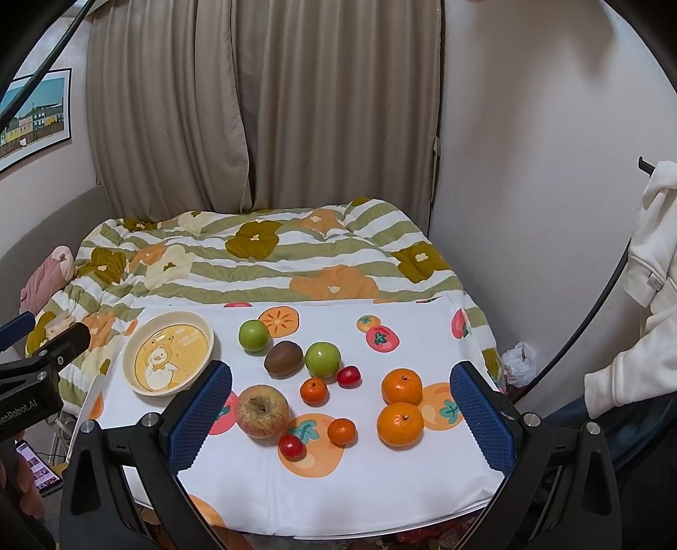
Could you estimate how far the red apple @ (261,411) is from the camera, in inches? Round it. 11 inches
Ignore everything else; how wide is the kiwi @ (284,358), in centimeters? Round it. 6 centimeters
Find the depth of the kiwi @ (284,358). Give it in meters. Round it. 0.38 meters
